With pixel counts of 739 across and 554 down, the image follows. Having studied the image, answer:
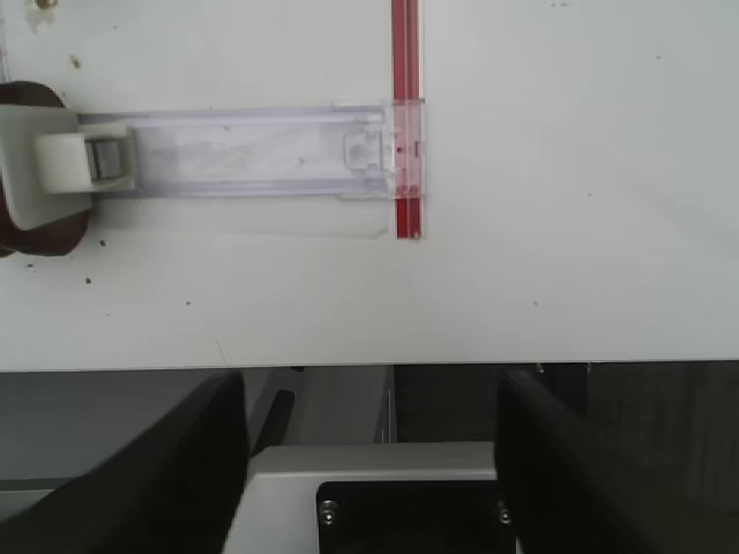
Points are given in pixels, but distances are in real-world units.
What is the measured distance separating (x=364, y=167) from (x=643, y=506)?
175 millimetres

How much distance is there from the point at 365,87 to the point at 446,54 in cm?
3.4

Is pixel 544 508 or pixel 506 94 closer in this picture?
pixel 544 508

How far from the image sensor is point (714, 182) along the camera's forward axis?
0.228 metres

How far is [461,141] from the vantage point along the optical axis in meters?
0.227

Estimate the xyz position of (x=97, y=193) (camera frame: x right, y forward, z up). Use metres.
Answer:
(-0.114, 0.234, 0.027)

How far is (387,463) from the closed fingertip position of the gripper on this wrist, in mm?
129

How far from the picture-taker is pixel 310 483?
23.6 cm

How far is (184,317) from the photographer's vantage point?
0.807 ft

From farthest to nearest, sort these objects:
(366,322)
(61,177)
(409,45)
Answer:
1. (366,322)
2. (409,45)
3. (61,177)

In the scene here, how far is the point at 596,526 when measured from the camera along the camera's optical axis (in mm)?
72

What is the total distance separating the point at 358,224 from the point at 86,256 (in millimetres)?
116

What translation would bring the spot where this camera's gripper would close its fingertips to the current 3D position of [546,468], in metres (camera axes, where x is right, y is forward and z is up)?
(0.028, -0.029, 0.000)

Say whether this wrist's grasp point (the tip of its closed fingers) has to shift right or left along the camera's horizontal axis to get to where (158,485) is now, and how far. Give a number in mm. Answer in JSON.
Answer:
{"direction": "left", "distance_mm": 29}

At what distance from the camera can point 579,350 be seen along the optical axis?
246 millimetres

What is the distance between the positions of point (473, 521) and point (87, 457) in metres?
0.380

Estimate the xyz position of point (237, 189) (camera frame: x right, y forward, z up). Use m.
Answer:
(-0.056, 0.232, 0.029)

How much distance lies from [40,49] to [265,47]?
8.8 centimetres

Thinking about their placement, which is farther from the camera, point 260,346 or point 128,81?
point 260,346

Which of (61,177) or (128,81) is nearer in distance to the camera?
(61,177)

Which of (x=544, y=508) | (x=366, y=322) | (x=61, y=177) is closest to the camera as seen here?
(x=544, y=508)

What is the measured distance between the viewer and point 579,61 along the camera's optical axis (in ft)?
0.720

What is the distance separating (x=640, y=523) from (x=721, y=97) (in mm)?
208

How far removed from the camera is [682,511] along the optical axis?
70 millimetres

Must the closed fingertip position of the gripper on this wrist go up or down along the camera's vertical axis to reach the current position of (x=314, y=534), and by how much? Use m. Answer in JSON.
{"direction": "down", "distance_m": 0.084}

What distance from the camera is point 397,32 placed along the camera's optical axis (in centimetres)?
21.8

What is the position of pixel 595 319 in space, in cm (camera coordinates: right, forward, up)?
(9.5, 24.2, -2.6)
